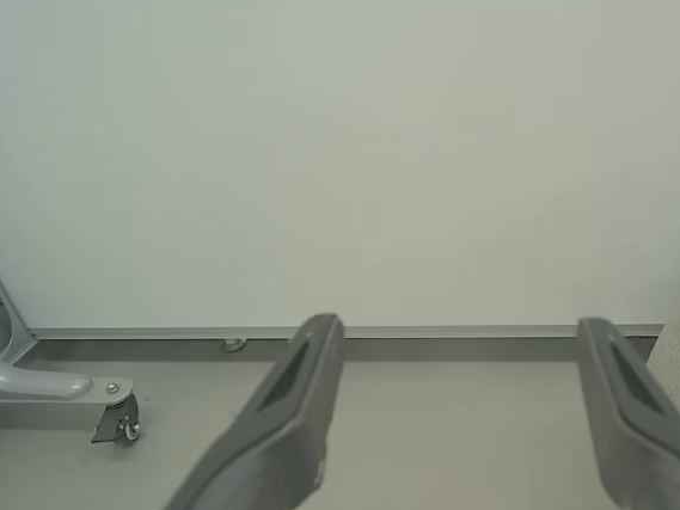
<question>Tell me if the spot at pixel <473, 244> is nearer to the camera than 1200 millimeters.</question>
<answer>yes</answer>
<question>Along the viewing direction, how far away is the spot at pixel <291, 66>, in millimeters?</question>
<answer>roughly 676 millimeters</answer>
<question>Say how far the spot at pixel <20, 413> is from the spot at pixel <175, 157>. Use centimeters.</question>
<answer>roughly 47.3 centimeters</answer>
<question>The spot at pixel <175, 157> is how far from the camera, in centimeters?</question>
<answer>roughly 76.8 centimeters</answer>
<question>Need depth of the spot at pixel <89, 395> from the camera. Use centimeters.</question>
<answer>roughly 82.7 centimeters</answer>
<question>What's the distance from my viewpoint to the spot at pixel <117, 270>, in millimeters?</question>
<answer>roughly 878 millimeters</answer>
